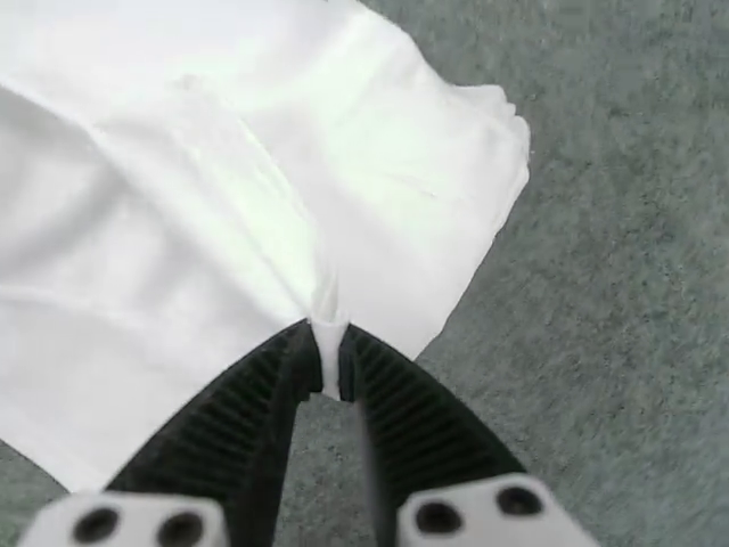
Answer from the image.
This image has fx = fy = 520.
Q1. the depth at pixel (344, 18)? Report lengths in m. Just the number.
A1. 0.215

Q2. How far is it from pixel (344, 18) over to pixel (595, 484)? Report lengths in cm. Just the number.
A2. 28.1

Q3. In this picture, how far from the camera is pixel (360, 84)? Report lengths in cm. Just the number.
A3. 21.9

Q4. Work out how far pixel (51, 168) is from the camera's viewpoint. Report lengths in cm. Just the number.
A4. 19.7

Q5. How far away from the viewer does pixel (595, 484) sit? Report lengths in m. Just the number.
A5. 0.299

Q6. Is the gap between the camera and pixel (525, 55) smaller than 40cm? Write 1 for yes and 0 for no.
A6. 1

